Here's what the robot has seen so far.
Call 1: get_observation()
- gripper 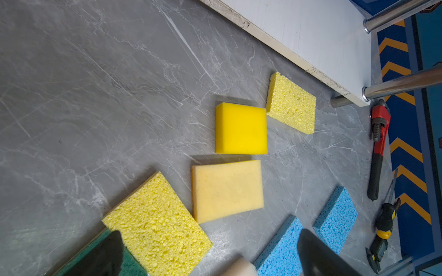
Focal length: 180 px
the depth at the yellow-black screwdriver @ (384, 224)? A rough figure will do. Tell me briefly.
47 centimetres from the camera.
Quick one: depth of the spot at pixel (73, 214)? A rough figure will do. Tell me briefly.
Approximately 18 centimetres.
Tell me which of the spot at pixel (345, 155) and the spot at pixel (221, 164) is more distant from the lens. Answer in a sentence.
The spot at pixel (345, 155), it's more distant.
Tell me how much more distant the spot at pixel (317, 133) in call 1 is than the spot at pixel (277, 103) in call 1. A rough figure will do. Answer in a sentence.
It's 7 centimetres deeper.
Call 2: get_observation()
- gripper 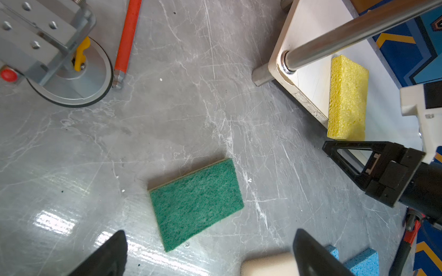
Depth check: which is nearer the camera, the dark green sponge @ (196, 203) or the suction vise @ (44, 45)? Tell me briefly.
The suction vise.
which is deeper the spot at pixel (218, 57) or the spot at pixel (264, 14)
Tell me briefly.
The spot at pixel (264, 14), I'd say.
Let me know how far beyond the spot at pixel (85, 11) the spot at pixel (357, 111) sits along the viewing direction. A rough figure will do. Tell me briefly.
Looks like 16 centimetres.
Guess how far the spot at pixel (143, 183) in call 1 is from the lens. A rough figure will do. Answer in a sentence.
The spot at pixel (143, 183) in call 1 sits about 21 centimetres away.
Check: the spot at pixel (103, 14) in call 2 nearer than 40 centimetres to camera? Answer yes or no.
yes
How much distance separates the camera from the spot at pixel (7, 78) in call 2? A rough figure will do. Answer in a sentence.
I'd estimate 10 centimetres.
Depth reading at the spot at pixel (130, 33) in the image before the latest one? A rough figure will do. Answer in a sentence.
I'd estimate 23 centimetres.
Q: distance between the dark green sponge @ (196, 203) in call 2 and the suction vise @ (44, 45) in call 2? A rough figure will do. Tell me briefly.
Straight line: 19 centimetres.
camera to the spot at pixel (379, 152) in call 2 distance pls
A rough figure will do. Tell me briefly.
About 24 centimetres.
